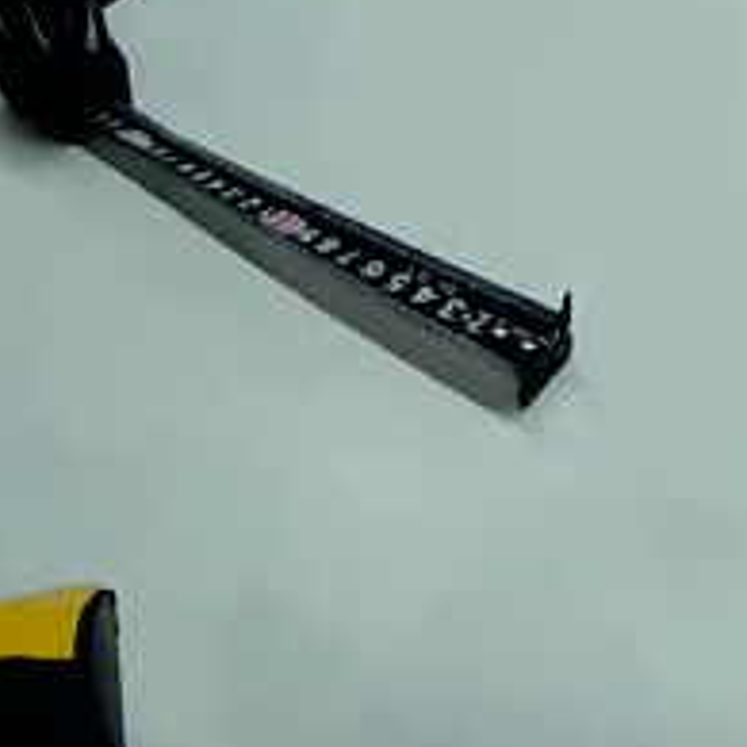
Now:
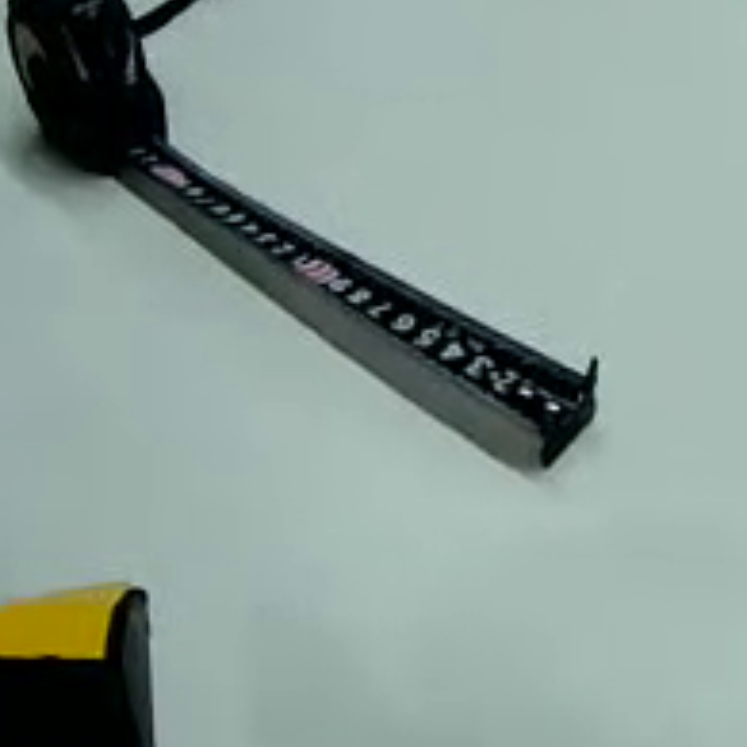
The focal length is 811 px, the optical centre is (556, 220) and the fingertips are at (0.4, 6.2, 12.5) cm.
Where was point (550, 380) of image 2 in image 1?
[523, 318]
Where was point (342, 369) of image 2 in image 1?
[315, 322]
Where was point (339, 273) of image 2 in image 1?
[306, 224]
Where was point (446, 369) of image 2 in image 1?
[418, 313]
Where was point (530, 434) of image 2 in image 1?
[506, 375]
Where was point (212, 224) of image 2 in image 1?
[180, 183]
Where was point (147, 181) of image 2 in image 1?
[113, 146]
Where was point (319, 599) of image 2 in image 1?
[300, 563]
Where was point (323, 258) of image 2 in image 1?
[290, 209]
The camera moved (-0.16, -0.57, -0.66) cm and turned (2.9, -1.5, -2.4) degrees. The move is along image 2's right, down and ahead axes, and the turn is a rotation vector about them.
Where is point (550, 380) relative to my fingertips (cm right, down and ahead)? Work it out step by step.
Match in image 1: (523, 318)
Lens distortion: too large to triangulate
Depth ≈ 22.1 cm
Right of the camera = (x − centre x) × depth ÷ focal length = (550 − 556) × 22.1 ÷ 811 = -0.2 cm
Down from the camera = (y − centre y) × depth ÷ focal length = (380 − 220) × 22.1 ÷ 811 = 4.4 cm
From the fingertips = (right, down, depth) − fingertips = (-0.2, 4.4, 22.1) − (0.4, 6.2, 12.5) = (-0.6, -1.8, 9.6) cm
Would closing now pinch that exact spot? no
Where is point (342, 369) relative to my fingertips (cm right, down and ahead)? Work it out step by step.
Match in image 1: (315, 322)
Lens distortion: too large to triangulate
Depth ≈ 24.0 cm
Right of the camera ≈ -6.6 cm
Down from the camera ≈ 4.6 cm
From the fingertips = (right, down, depth) − fingertips = (-6.6, 4.6, 24.0) − (0.4, 6.2, 12.5) = (-7.0, -1.6, 11.5) cm
Would closing now pinch that exact spot? no
